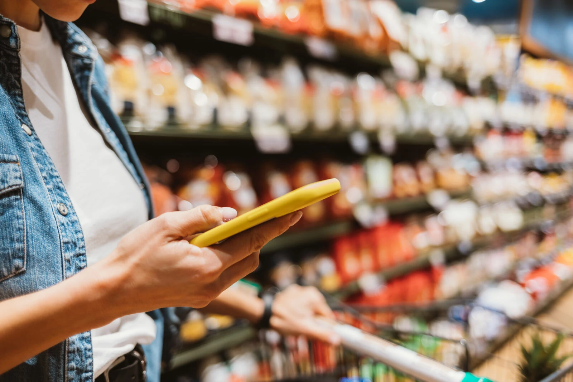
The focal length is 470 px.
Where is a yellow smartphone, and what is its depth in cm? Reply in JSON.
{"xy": [270, 211], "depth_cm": 39.7}
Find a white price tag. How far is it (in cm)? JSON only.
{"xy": [232, 29], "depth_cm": 89.0}
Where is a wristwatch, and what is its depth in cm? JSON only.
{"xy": [268, 309], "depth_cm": 69.8}
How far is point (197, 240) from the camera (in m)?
0.413
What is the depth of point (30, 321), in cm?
38.9
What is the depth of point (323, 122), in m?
1.131
